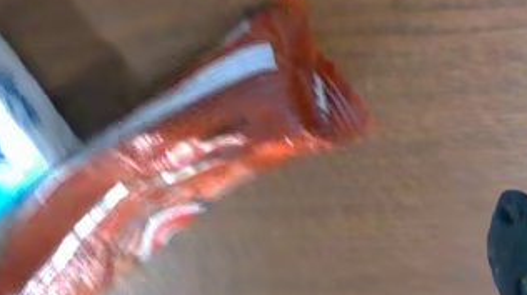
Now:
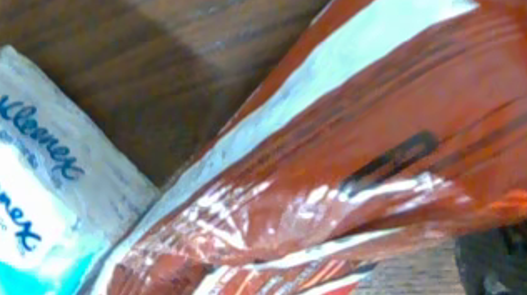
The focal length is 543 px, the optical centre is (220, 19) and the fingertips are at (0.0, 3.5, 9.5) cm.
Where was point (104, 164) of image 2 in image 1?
[51, 118]
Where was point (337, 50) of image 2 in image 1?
[212, 75]
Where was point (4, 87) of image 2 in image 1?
out of view
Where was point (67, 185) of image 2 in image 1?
[31, 126]
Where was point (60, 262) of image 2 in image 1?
[13, 175]
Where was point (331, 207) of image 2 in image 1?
[194, 148]
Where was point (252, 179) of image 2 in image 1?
[157, 131]
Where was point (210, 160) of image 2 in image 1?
[130, 121]
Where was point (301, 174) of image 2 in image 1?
[183, 130]
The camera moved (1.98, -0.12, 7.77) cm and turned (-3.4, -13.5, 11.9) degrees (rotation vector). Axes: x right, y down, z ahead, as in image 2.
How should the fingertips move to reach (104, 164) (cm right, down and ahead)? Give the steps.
Same point in image 1: (51, 118)
Lens distortion: small
With the camera's turn undone = (51, 118) rotated by (3.4, 13.5, -11.9) degrees = (203, 100)
Parallax in x = 203 - 104 = 99 px
Pixels from centre = 203 - 220 = -17 px
Depth = (focal length * move right - pixels from centre * move ahead) / parallax = (543 * 1.98 - (-17) * 7.77) / 99 = (1075.14 - (-132.09)) / 99 = 1207.23 / 99 = 12.2 cm
Right of the camera = (x - centre x) * depth / focal length = (104 - 220) * 12.2 / 543 = -2.6 cm
Down from the camera = (y - centre y) * depth / focal length = (164 - 19) * 12.2 / 543 = 3.3 cm
Offset = (right, down, depth) - fingertips = (-2.6, 3.3, 12.2) - (0.0, 3.5, 9.5) = (-2.6, -0.2, 2.7) cm
Between the fingers? no
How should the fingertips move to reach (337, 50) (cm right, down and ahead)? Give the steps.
Same point in image 1: (212, 75)
Lens distortion: small
With the camera's turn undone = (212, 75) rotated by (3.4, 13.5, -11.9) degrees = (350, 31)
Parallax in y = 31 - 50 = -19 px
Pixels from centre = 31 - 19 = 12 px
Depth = (focal length * move down - pixels from centre * move ahead) / parallax = (543 * (-0.12) - 12 * 7.77) / (-19) = (-65.16 - 93.24) / (-19) = -158.4 / (-19) = 8.3 cm
Right of the camera = (x - centre x) * depth / focal length = (337 - 220) * 8.3 / 543 = 1.8 cm
Down from the camera = (y - centre y) * depth / focal length = (50 - 19) * 8.3 / 543 = 0.5 cm
Offset = (right, down, depth) - fingertips = (1.8, 0.5, 8.3) - (0.0, 3.5, 9.5) = (1.8, -3.0, -1.2) cm
Between the fingers? no
